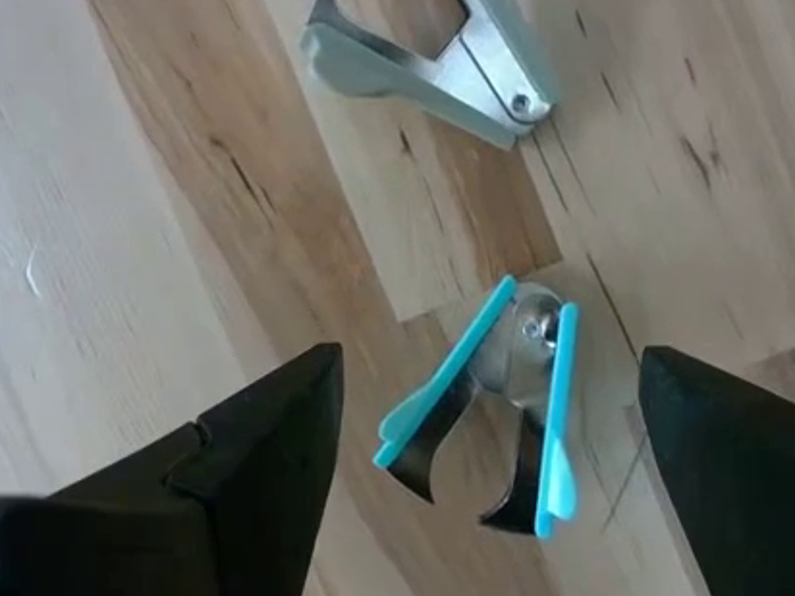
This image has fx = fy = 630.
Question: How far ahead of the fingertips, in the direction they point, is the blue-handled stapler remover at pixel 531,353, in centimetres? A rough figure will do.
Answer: 3

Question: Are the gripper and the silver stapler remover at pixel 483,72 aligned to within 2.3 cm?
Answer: No

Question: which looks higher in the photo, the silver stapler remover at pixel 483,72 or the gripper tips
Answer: The silver stapler remover at pixel 483,72

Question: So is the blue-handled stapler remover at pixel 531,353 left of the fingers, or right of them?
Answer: right

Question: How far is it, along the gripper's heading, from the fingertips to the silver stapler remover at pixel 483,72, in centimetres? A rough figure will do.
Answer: 5

